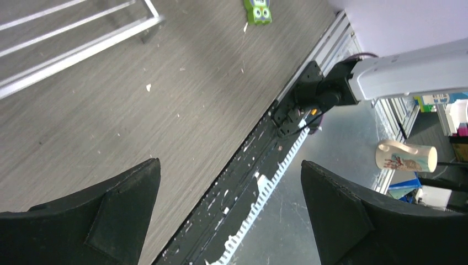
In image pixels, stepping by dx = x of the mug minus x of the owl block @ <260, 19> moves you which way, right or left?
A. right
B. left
A

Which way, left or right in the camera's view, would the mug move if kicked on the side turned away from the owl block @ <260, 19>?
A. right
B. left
B

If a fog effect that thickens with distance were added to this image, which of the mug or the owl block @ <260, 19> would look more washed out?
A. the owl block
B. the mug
B

